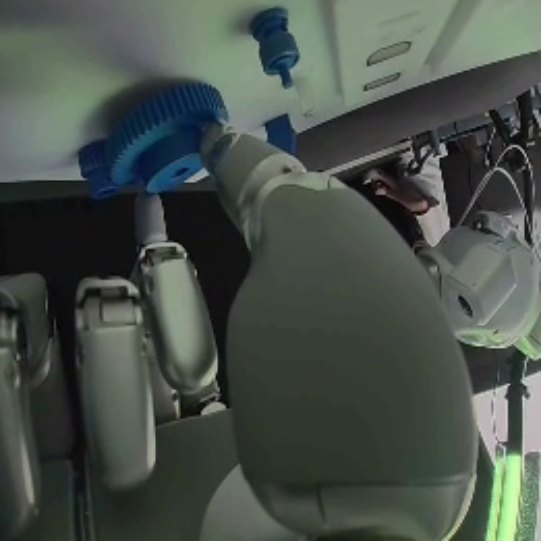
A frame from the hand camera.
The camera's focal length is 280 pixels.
- Depth of pixel (152, 94) from the viewer, in inches? Number only.
= 3.9
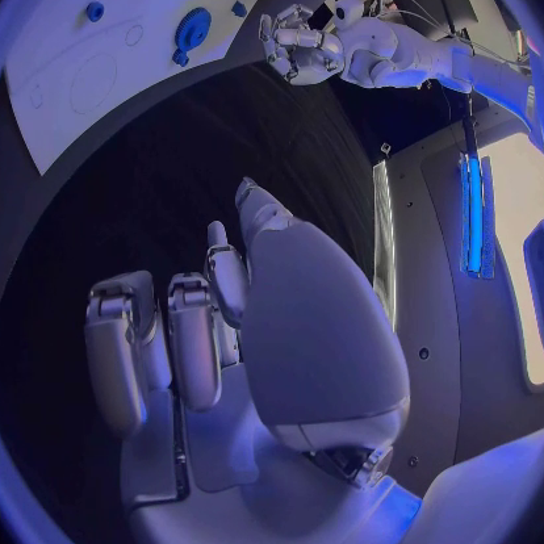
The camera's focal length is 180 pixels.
- Depth of pixel (305, 118) from the viewer, in inches? Number only.
= 52.8
